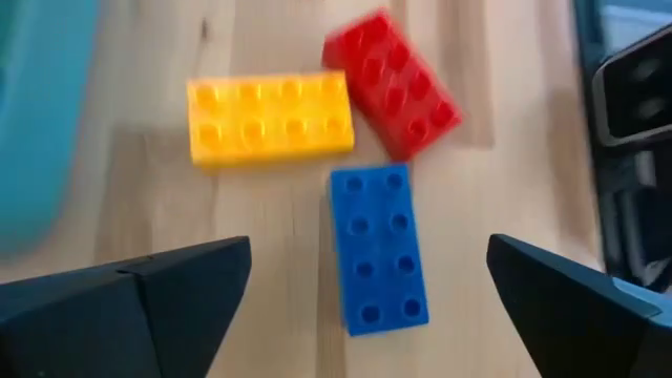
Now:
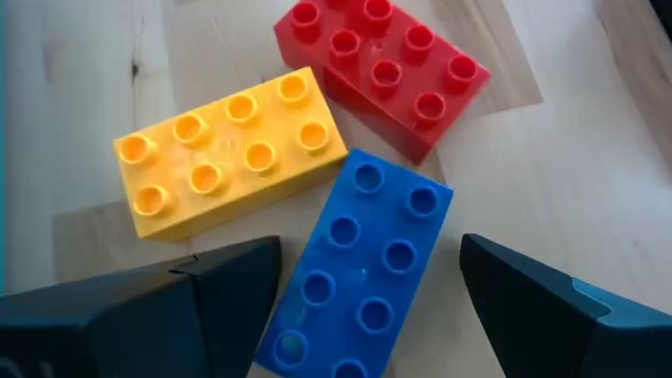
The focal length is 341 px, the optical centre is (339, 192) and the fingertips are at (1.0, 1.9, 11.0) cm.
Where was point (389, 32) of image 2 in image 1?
[404, 70]
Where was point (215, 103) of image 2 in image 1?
[271, 79]
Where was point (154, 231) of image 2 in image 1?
[205, 157]
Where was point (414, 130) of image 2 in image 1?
[402, 142]
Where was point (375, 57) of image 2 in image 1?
[391, 84]
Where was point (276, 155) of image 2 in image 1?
[306, 131]
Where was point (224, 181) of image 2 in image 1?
[265, 137]
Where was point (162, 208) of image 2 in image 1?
[215, 143]
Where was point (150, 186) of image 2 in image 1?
[211, 124]
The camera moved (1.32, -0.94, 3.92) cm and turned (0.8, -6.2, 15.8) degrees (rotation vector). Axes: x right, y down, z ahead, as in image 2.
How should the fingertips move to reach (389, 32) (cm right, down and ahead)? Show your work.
In image 1: (404, 70)
Lens distortion: small
With the camera's turn undone = (404, 70) rotated by (-0.8, 6.2, -15.8) degrees = (406, 54)
Parallax in y = 54 - 32 = 22 px
Pixels from centre = 54 - 192 = -138 px
Depth = (focal length * move down - pixels from centre * move ahead) / parallax = (341 * (-0.94) - (-138) * 3.92) / 22 = (-320.54 - (-540.96)) / 22 = 220.42 / 22 = 10.0 cm
Right of the camera = (x - centre x) * depth / focal length = (389 - 339) * 10.0 / 341 = 1.5 cm
Down from the camera = (y - centre y) * depth / focal length = (32 - 192) * 10.0 / 341 = -4.7 cm
Offset = (right, down, depth) - fingertips = (1.5, -4.7, 10.0) - (1.0, 1.9, 11.0) = (0.5, -6.6, -1.0) cm
Between the fingers? no
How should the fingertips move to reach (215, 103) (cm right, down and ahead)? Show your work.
In image 1: (271, 79)
Lens distortion: small
With the camera's turn undone = (271, 79) rotated by (-0.8, 6.2, -15.8) degrees = (282, 104)
Parallax in x = 282 - 215 = 67 px
Pixels from centre = 282 - 339 = -57 px
Depth = (focal length * move right - pixels from centre * move ahead) / parallax = (341 * 1.32 - (-57) * 3.92) / 67 = (450.12 - (-223.44)) / 67 = 673.56 / 67 = 10.1 cm
Right of the camera = (x - centre x) * depth / focal length = (215 - 339) * 10.1 / 341 = -3.7 cm
Down from the camera = (y - centre y) * depth / focal length = (103 - 192) * 10.1 / 341 = -2.6 cm
Offset = (right, down, depth) - fingertips = (-3.7, -2.6, 10.1) - (1.0, 1.9, 11.0) = (-4.7, -4.5, -0.9) cm
Between the fingers? no
